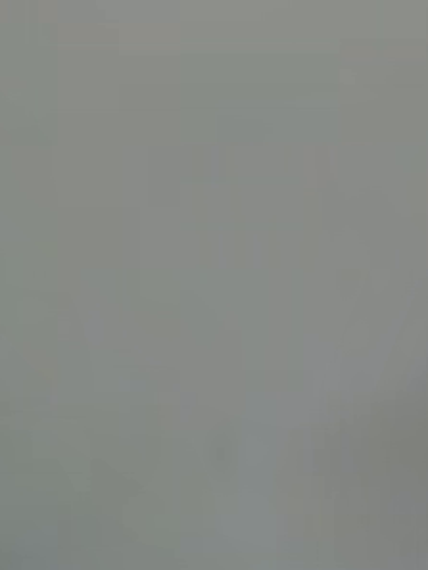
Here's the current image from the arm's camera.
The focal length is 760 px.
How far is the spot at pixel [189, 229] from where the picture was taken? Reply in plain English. The z-distance from the camera to the spot at pixel [189, 229] is 253 millimeters.
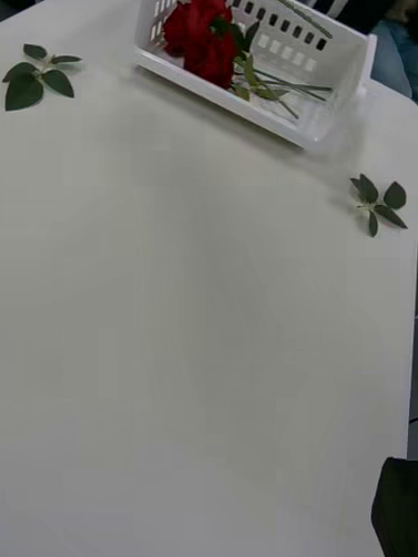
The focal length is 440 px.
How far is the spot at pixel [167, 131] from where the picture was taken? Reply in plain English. The z-distance from the camera to the spot at pixel [167, 131] is 619 millimeters.
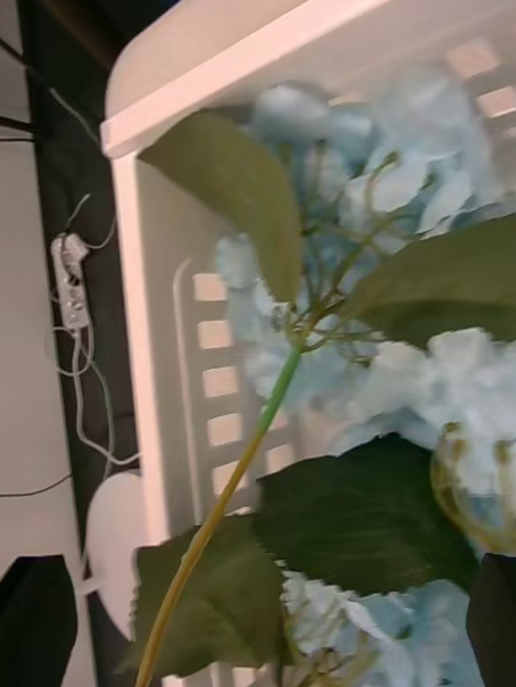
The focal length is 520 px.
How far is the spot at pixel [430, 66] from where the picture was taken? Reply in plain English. The z-distance from the camera to the spot at pixel [430, 66] is 196 millimeters.
